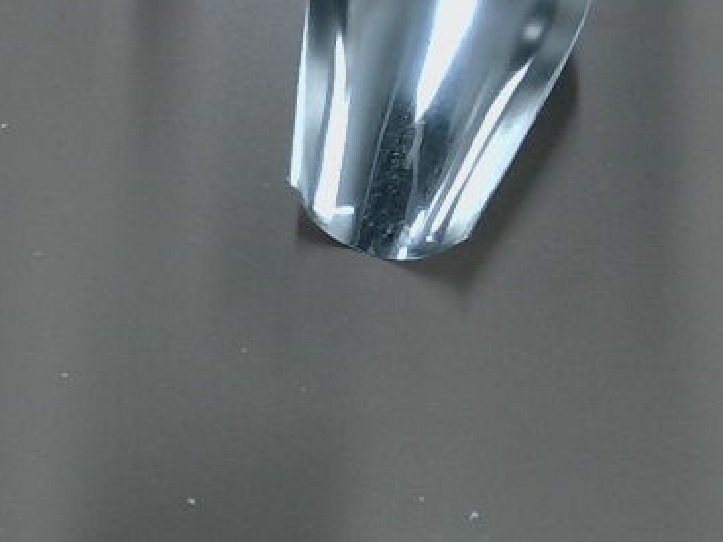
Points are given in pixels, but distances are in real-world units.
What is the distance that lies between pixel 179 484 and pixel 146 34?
0.177m

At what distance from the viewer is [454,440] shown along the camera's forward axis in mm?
332

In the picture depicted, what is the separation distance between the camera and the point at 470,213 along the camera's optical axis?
12.62 inches

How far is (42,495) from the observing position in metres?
0.336

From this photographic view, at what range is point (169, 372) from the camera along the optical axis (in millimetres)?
340

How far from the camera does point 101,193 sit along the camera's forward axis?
1.151 ft

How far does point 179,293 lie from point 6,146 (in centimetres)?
9.3

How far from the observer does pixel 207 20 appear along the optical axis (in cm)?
35.8

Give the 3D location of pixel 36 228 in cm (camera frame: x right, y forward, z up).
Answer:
(-12.8, 35.0, 1.7)

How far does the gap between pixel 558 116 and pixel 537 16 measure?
0.043m

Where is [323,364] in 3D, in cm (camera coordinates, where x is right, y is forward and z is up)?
(-1.4, 33.8, -3.5)

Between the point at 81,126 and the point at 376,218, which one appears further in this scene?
the point at 81,126

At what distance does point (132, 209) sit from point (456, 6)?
14.3 cm

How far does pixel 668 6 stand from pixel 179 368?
0.754ft

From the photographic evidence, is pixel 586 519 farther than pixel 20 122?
No

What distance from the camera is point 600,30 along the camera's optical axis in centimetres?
34.9

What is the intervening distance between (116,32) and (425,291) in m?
0.161

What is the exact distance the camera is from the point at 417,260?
34.1cm

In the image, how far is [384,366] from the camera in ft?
1.105

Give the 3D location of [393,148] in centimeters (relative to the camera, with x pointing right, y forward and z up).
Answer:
(1.1, 32.3, 4.4)

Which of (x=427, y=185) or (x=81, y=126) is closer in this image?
(x=427, y=185)
